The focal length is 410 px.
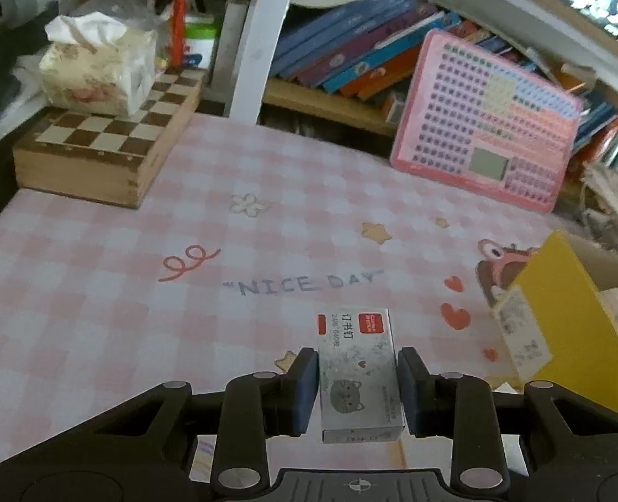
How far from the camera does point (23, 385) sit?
0.22 metres

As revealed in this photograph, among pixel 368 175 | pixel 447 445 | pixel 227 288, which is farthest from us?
pixel 368 175

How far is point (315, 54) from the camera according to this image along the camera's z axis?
57.5 centimetres

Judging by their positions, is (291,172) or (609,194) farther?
(609,194)

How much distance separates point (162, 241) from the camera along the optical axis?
0.35m

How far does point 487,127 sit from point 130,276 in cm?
52.8

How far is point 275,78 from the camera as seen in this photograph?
599 millimetres

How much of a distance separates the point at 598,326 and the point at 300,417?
0.901 feet

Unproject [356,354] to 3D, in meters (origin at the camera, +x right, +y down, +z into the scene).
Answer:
(0.017, 0.038, 0.146)

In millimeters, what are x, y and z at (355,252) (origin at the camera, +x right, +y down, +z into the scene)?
(46, 2, 414)

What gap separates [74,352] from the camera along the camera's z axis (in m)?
0.25

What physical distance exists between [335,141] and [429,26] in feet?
0.77

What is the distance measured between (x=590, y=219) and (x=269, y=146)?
625 mm

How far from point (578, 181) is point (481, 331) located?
0.51 metres

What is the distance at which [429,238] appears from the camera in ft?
1.54

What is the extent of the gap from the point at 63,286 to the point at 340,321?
24.5cm

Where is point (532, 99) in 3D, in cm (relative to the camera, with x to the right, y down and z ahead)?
(35.0, -24.8, 55.9)

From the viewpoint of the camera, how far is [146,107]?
0.42 m

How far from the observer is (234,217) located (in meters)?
0.40

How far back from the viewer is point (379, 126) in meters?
0.59

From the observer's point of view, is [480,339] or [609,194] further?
[609,194]

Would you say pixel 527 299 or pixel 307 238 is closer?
pixel 527 299

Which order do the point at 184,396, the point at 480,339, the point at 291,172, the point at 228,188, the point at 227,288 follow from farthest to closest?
the point at 291,172, the point at 228,188, the point at 480,339, the point at 227,288, the point at 184,396
